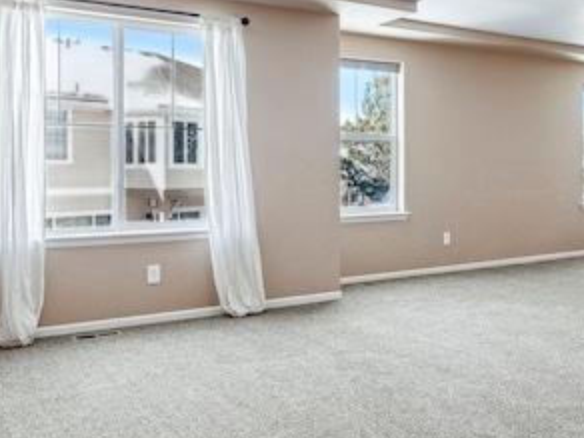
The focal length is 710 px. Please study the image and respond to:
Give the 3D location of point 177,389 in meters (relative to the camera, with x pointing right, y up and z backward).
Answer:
(-0.55, -0.85, -3.82)

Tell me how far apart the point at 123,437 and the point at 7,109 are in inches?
98.2

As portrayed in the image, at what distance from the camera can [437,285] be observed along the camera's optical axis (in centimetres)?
655

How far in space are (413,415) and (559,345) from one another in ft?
4.98

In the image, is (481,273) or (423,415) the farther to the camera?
(481,273)

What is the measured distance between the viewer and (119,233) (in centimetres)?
529

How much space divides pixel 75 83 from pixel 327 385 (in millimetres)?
2847

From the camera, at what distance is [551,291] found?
237 inches

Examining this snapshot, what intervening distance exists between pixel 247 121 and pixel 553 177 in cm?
413

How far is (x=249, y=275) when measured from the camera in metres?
5.51

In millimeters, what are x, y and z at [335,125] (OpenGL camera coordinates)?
(369, 781, -5918)

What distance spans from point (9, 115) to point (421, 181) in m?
3.81

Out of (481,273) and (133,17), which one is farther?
(481,273)

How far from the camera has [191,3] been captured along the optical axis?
540cm

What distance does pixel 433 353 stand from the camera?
4.24 m

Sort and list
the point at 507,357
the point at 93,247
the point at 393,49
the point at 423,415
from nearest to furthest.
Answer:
the point at 423,415 < the point at 507,357 < the point at 93,247 < the point at 393,49

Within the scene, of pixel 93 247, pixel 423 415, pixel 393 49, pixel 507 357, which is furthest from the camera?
pixel 393 49

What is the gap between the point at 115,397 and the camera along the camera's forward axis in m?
3.76

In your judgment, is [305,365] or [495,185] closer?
[305,365]

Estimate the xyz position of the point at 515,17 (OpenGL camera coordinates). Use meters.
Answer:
(2.02, 1.84, -6.18)

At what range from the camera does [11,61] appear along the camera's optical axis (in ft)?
15.8

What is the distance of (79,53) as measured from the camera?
523cm

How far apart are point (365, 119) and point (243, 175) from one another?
6.31ft
